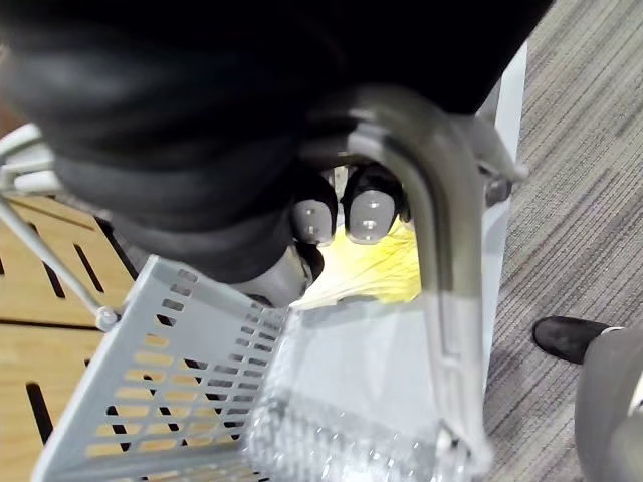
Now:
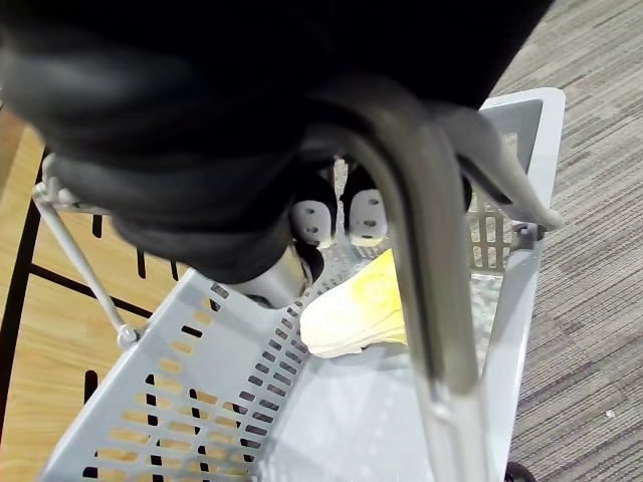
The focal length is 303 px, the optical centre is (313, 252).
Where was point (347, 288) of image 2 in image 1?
hidden
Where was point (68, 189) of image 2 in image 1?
on the gripper
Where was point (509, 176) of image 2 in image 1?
on the gripper
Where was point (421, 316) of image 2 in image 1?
on the gripper
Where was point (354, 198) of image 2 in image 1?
on the gripper
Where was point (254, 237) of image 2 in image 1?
on the gripper
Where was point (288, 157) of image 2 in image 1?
on the gripper
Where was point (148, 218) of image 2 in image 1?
on the gripper
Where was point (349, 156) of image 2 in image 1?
on the gripper
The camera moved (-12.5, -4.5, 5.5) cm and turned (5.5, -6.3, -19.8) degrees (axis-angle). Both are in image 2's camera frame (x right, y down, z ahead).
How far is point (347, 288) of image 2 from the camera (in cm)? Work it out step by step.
Same point in image 1: hidden, so can't triangulate
Estimated depth ≈ 32.5 cm
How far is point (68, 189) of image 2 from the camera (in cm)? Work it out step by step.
Same point in image 1: it moves with the camera, so can't triangulate
Estimated depth ≈ 6.0 cm
